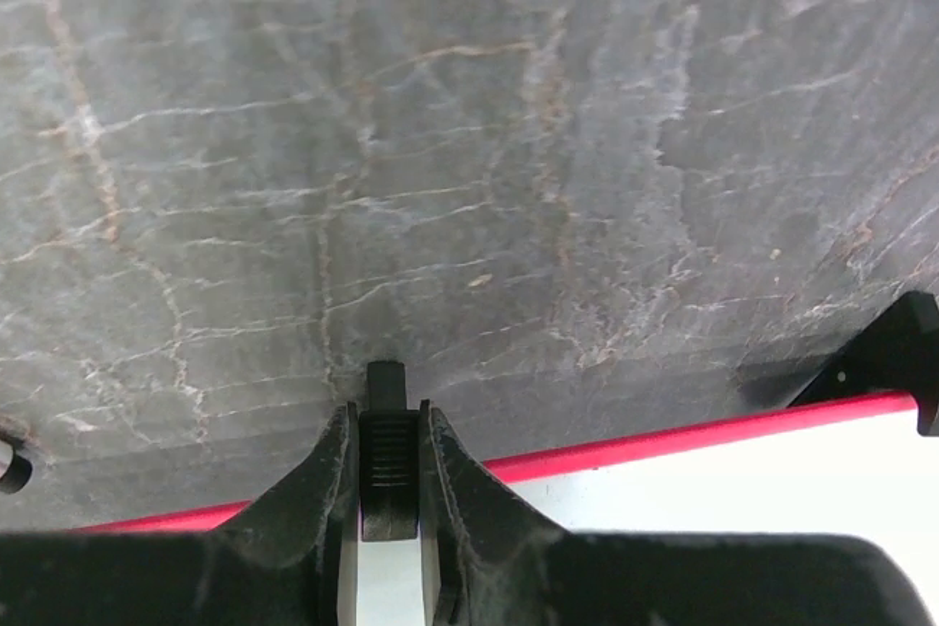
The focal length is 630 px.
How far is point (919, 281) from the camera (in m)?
0.17
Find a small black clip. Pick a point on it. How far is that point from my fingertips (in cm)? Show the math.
Where the fingertips would meet: at (392, 418), depth ≈ 15.0 cm
Small black clip: at (387, 421), depth ≈ 13.8 cm
Ahead = object depth − fingertip depth = 13.8 − 15.0 = -1.2 cm
Right of the fingertips ≈ -0.1 cm
Down from the fingertips ≈ -0.1 cm
Distance = √(ahead² + right² + down²) = √((-1.2)² + (-0.1)² + (-0.1)²) = 1.2 cm
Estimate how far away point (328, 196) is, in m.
0.11
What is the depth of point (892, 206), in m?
0.14
